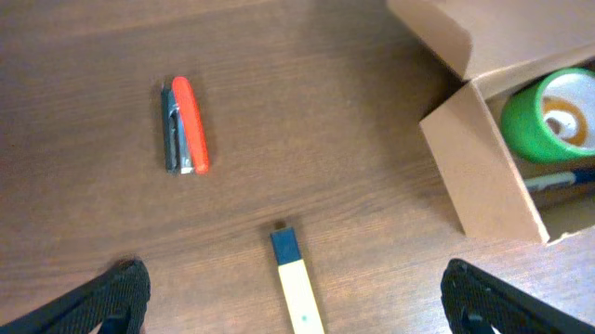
Question: To line the tool tip up with the marker near [300, 301], do you move up or down in the image?
Answer: down

Question: What planar nudge makes the fingers point straight at the box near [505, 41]?
Answer: right: 18 cm, then up: 6 cm

Question: Determine if the end effector, advanced 40 cm along its pointing direction, would still be short of the box. True or false?
Answer: false

Question: For this image, determine the depth of the marker near [300, 301].
Answer: roughly 29 cm

